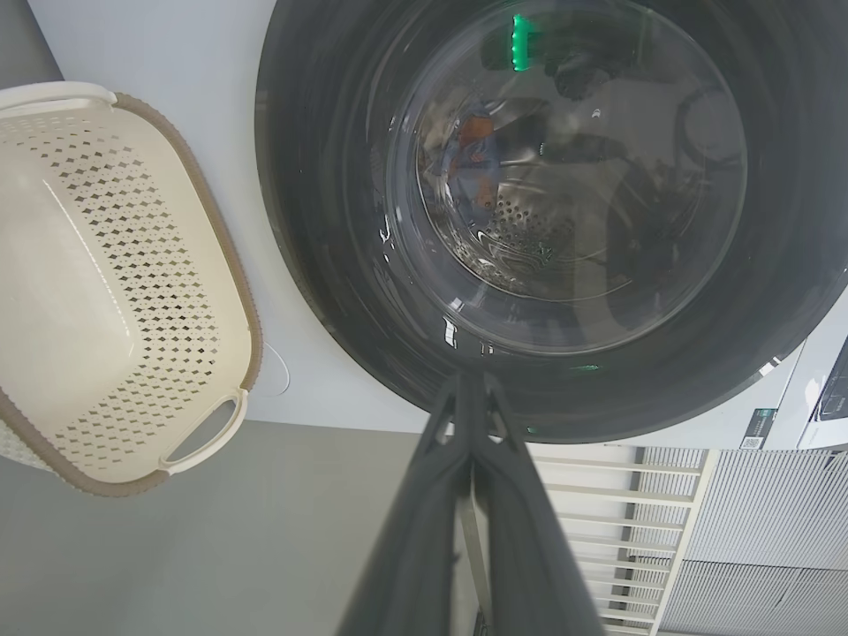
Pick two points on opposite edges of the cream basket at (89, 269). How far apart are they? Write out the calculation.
True size ≈ 29.1 cm
Endpoints: (89, 84), (89, 491)
Apparent size = 491 − 84 = 407 px
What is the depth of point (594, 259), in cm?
39.2
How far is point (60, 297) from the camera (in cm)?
39.3
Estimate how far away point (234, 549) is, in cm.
59.1
